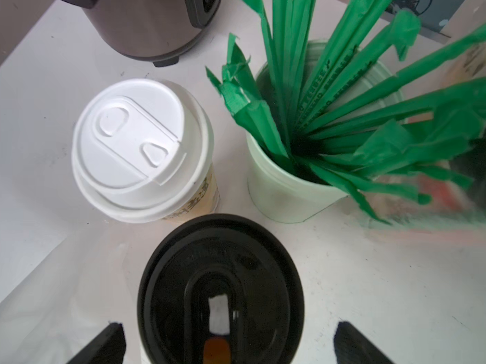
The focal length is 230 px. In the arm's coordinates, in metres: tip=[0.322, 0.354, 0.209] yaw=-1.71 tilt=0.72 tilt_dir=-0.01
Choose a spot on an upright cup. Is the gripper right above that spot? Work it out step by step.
Upright cup: at (220, 277)
Going straight down, the gripper lands at: (234, 325)
Offset right in the picture ≈ -0.007 m
Offset up in the picture ≈ 0.020 m
Picture right, in the arm's axes = (cos(yaw), sin(yaw)) = (cos(-1.71), sin(-1.71)) = (-0.139, -0.990)
Picture up, in the arm's axes = (-sin(yaw), cos(yaw)) = (0.990, -0.139)
Move = offset right * picture right + offset up * picture up = -0.007 * (-0.139, -0.990) + 0.020 * (0.990, -0.139) = (0.021, 0.004) m
Goal = tip + move = (0.322, 0.354) + (0.021, 0.004) = (0.343, 0.358) m
Length of the move = sqrt(0.021^2 + 0.004^2) = 0.021 m
Lined up (within 0.02 m)? 0.021 >= 0.02, so no
